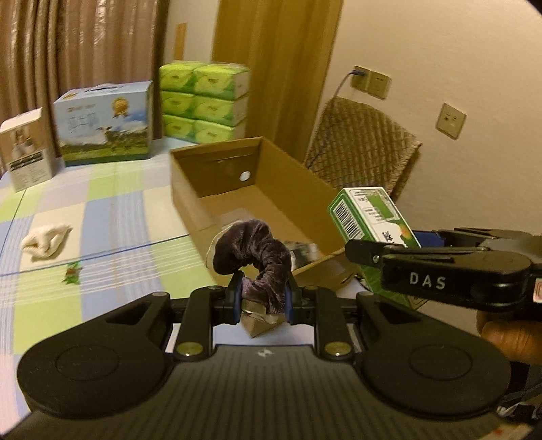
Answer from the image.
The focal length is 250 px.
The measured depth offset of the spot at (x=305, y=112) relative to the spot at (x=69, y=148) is 48.1 cm.
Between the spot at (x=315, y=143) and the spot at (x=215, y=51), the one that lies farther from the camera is the spot at (x=315, y=143).
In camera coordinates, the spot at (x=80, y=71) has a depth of 96.7 cm.
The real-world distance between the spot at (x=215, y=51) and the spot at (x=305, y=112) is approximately 48.7 cm.
